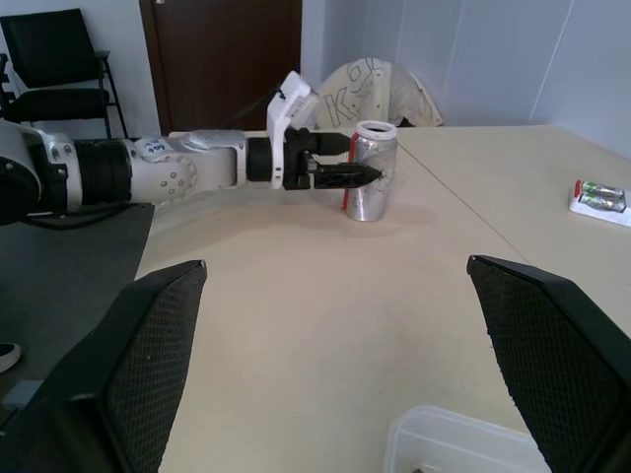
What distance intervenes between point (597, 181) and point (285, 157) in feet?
1.676

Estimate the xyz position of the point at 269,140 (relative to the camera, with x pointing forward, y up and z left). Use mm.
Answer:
(391, 94, 38)

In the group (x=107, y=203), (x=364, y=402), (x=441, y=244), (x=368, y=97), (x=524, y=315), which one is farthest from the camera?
(x=368, y=97)

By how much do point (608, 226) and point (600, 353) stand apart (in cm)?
53.4

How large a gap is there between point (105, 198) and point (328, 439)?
0.257 metres

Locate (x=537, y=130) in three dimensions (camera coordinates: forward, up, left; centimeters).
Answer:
(77.9, 21.0, -46.5)

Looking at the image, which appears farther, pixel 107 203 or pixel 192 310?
pixel 107 203

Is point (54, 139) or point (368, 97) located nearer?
point (54, 139)

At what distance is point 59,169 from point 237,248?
169 mm

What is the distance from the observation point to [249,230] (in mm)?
429

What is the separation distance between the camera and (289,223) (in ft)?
1.457

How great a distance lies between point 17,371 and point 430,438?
1.369 metres

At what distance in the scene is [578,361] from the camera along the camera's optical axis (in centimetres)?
6.4

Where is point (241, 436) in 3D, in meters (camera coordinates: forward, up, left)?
(0.239, -0.125, 0.041)

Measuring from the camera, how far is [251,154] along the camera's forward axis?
0.382 metres

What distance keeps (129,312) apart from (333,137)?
0.381m

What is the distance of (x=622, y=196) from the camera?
0.499 metres

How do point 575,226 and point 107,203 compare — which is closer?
point 107,203

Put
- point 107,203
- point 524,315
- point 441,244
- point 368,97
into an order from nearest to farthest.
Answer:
point 524,315 → point 107,203 → point 441,244 → point 368,97

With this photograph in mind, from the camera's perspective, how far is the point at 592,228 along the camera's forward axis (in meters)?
0.472

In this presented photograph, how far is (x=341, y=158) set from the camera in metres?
0.557

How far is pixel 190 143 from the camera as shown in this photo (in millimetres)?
361

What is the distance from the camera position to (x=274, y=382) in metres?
0.273
